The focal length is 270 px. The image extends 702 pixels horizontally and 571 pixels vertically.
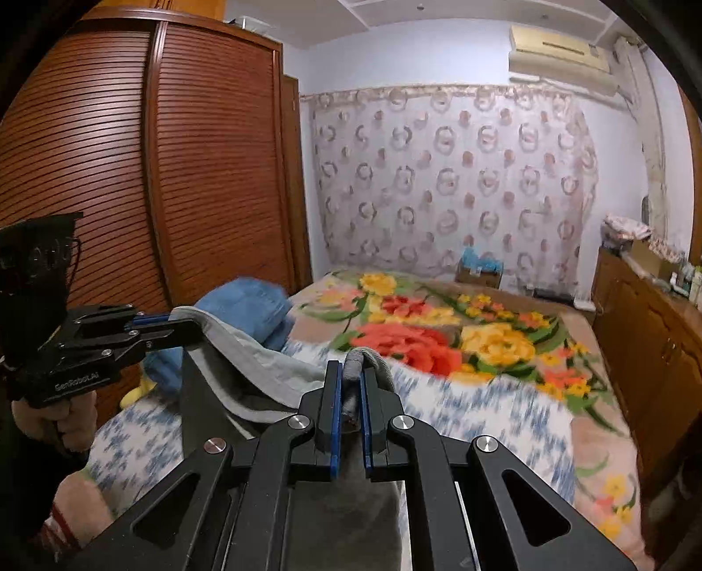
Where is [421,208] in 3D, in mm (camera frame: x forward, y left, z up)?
(2132, -550, 610)

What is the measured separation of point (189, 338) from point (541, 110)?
2.40 m

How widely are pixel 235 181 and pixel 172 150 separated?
0.32m

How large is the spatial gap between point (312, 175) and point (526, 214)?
1809mm

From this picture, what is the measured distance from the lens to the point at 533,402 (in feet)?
1.20

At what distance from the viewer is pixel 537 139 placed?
61.16 inches

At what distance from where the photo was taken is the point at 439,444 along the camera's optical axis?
6.8cm

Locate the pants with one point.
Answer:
(258,364)

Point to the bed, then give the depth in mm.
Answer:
[483, 406], 379 mm

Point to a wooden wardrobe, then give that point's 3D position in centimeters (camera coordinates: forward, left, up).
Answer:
(153, 175), at (67.2, 60.0, 35.2)

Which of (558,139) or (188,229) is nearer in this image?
(188,229)

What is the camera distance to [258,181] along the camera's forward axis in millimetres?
1135

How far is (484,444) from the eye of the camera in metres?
0.07

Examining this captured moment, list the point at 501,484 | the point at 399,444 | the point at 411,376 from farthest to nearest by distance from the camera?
the point at 411,376, the point at 399,444, the point at 501,484

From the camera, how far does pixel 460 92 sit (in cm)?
166.0

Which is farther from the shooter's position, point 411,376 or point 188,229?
point 188,229

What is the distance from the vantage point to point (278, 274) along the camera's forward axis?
1.33 m

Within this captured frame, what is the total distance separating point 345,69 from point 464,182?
139.3cm

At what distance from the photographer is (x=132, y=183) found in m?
0.62

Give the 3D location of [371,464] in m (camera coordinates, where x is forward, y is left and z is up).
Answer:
(0.068, -0.006, -0.049)
